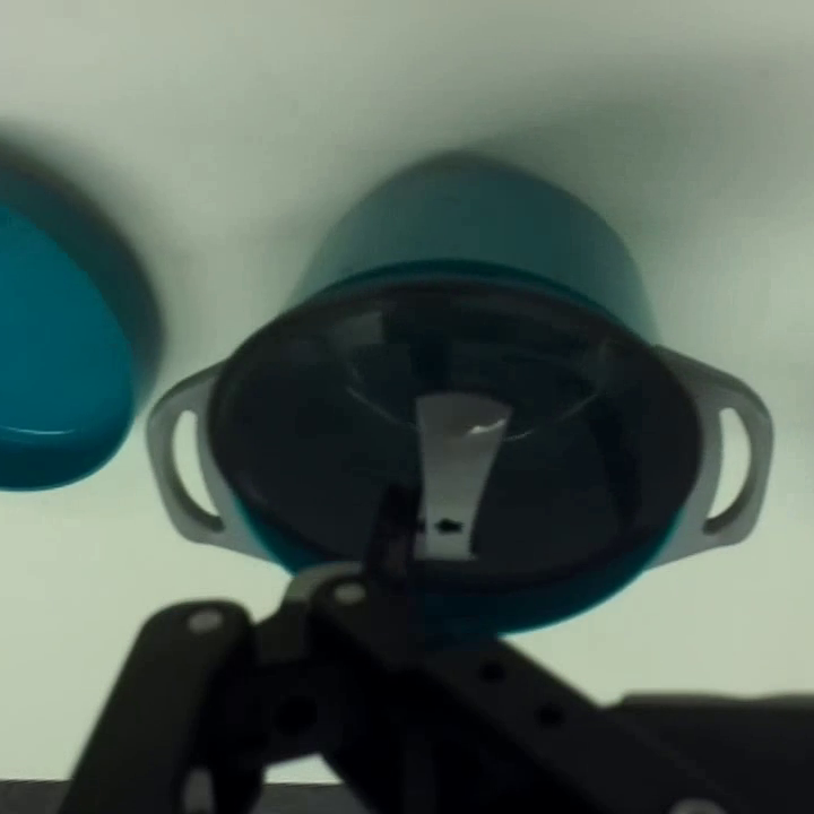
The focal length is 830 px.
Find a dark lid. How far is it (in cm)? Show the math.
Position in the image: (315, 420)
Edge pixels: (209, 435), (699, 435)
Span in pixels = 699 − 209 = 490 px
Physical span ≈ 11.3 cm
Depth = focal length × physical span / span in pixels = 830 × 11.3 / 490 = 19.1 cm
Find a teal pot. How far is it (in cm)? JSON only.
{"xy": [461, 380], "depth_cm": 18.0}
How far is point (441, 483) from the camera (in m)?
0.174
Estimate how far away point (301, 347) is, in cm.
17.6
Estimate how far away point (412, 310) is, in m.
0.171
